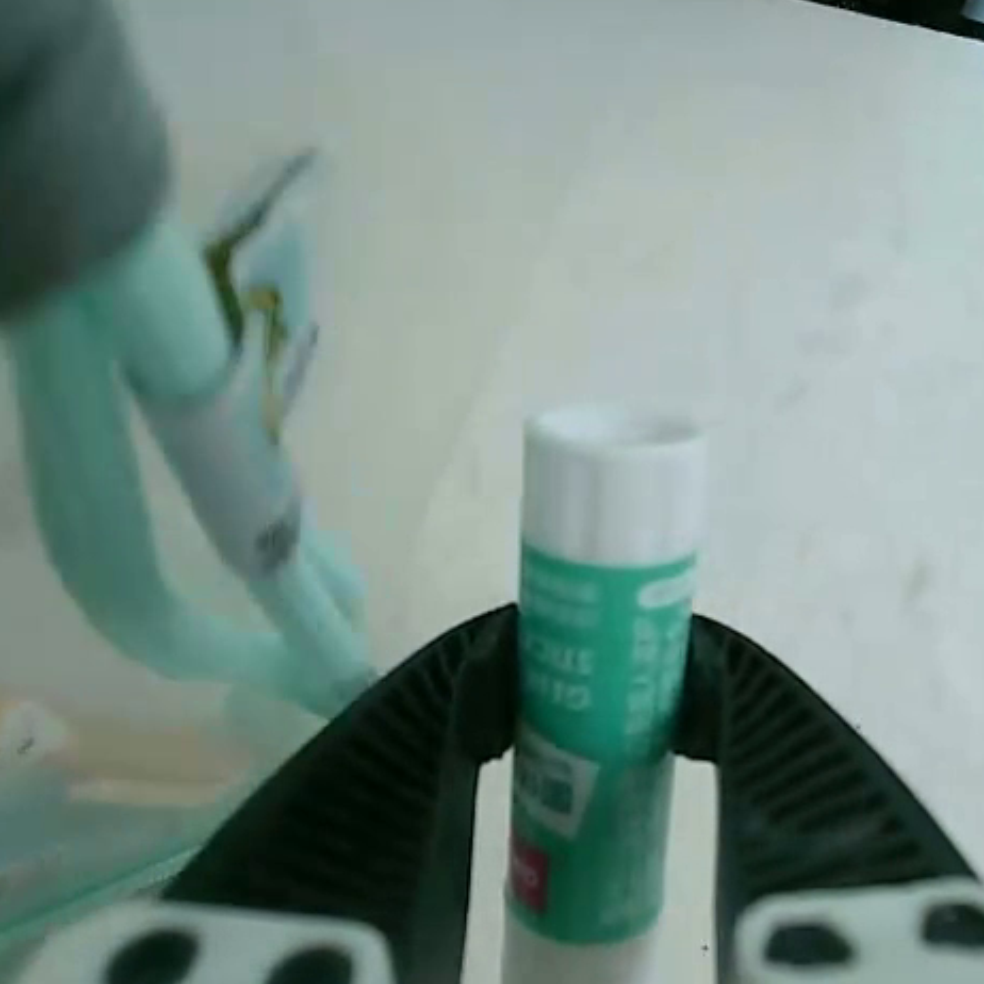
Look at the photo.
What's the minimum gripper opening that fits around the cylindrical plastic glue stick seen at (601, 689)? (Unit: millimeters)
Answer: 21 millimeters
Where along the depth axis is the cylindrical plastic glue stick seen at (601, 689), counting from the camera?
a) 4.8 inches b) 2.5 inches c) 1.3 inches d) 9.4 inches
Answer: a
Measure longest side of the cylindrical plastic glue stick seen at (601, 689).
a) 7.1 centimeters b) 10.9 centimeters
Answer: a
